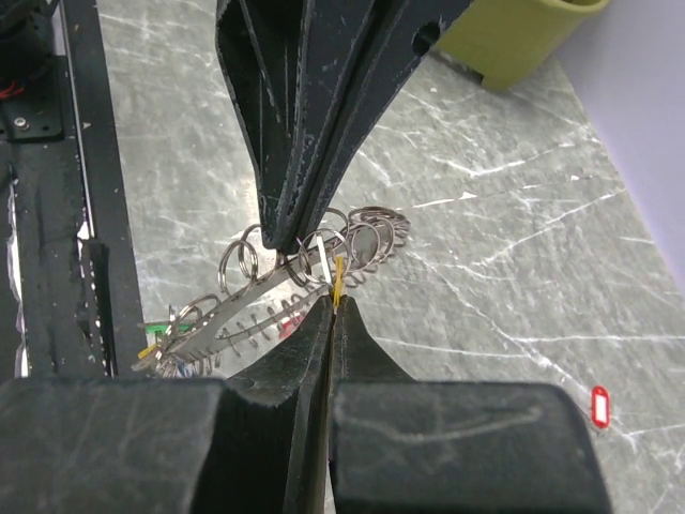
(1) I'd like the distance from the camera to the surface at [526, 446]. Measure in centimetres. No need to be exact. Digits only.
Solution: 3
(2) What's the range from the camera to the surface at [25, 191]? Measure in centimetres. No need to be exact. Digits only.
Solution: 43
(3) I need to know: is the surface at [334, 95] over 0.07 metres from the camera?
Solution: Yes.
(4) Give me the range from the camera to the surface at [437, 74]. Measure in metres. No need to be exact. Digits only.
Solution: 0.64
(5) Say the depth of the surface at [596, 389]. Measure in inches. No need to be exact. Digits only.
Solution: 20
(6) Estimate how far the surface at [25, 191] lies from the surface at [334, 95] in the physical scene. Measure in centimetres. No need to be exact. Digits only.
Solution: 46
